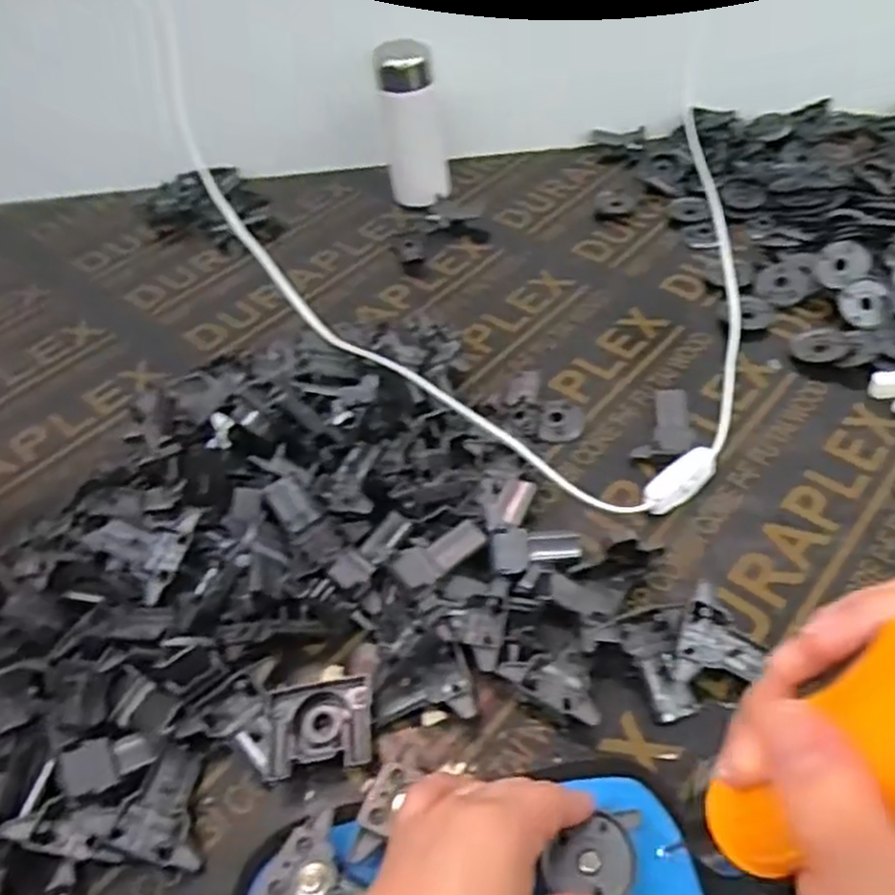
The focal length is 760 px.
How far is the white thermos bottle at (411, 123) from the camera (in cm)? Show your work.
Edges: (398, 39), (424, 209)
Physical span ≈ 17.0 cm
Span in the image = sqrt((424 - 398)^2 + (209 - 39)^2) = 172 px
Distance from the camera = focal length * physical span / span in the image = 760 * 17.0 / 172 = 75.1 cm
